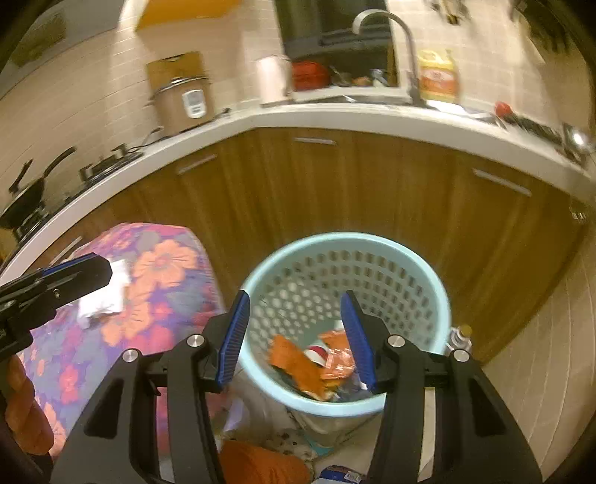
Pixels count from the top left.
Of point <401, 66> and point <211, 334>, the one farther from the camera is point <401, 66>.
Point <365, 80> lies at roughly 90 cm from the camera.
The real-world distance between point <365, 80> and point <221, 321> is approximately 122 cm.
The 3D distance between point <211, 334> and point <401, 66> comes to 114 cm.
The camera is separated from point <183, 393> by 5 cm.
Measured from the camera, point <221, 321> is 9 cm away.
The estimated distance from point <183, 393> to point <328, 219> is 75 cm.
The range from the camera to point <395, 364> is 7 cm.
